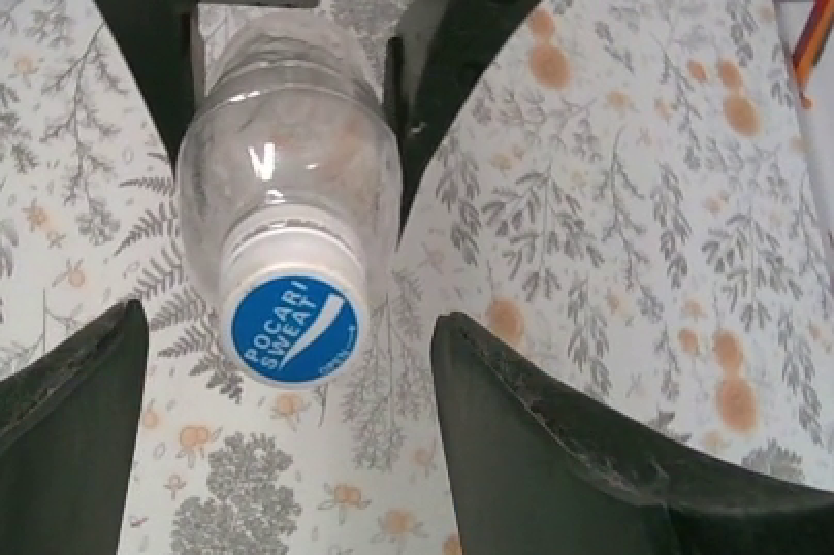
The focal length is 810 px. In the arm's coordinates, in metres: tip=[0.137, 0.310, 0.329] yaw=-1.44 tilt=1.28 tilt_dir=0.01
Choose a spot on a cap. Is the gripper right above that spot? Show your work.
Cap: pixel (296, 308)
Spot straight below the gripper: (277, 335)
Error right in the picture ≈ 0.003 m
Error up in the picture ≈ 0.005 m
Picture right, in the arm's axes = (cos(yaw), sin(yaw)) = (cos(-1.44), sin(-1.44)) = (0.130, -0.991)
Picture up, in the arm's axes = (-sin(yaw), cos(yaw)) = (0.991, 0.130)
Move = error right * picture right + error up * picture up = 0.003 * (0.130, -0.991) + 0.005 * (0.991, 0.130) = (0.005, -0.002) m
Target = tip + move = (0.137, 0.310) + (0.005, -0.002) = (0.142, 0.308) m
Length of the move = sqrt(0.005^2 + (-0.002)^2) = 0.005 m
Lined up (within 0.02 m)? 0.005 < 0.02, so yes
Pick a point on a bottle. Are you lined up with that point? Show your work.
Bottle: pixel (290, 184)
Spot straight below the gripper: (277, 335)
Error right in the picture ≈ 0.007 m
Error up in the picture ≈ 0.037 m
Picture right, in the arm's axes = (cos(yaw), sin(yaw)) = (cos(-1.44), sin(-1.44)) = (0.130, -0.991)
Picture up, in the arm's axes = (-sin(yaw), cos(yaw)) = (0.991, 0.130)
Move = error right * picture right + error up * picture up = 0.007 * (0.130, -0.991) + 0.037 * (0.991, 0.130) = (0.038, -0.002) m
Target = tip + move = (0.137, 0.310) + (0.038, -0.002) = (0.175, 0.308) m
Length of the move = sqrt(0.038^2 + (-0.002)^2) = 0.038 m
Lined up (within 0.02 m)? 0.038 >= 0.02, so no
